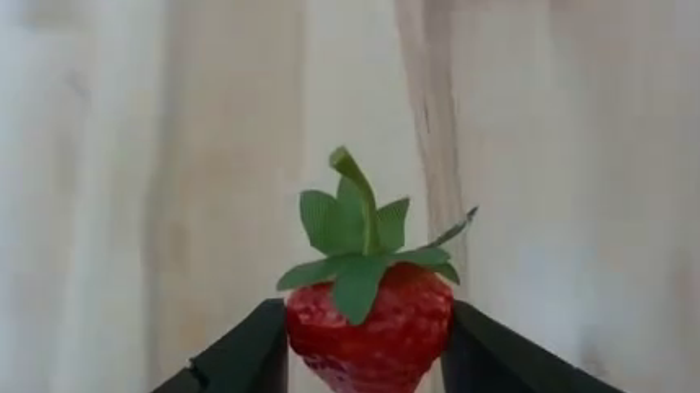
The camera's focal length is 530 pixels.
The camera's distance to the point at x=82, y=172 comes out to 0.195 metres.
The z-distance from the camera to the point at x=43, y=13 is 0.217 metres.
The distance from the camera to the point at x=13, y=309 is 0.183 metres.
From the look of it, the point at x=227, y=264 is 0.178 metres from the camera.
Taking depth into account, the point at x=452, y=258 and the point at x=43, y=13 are 0.194 metres apart.
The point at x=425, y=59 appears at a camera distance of 0.190 metres.
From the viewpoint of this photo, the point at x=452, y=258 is 0.169 metres away.
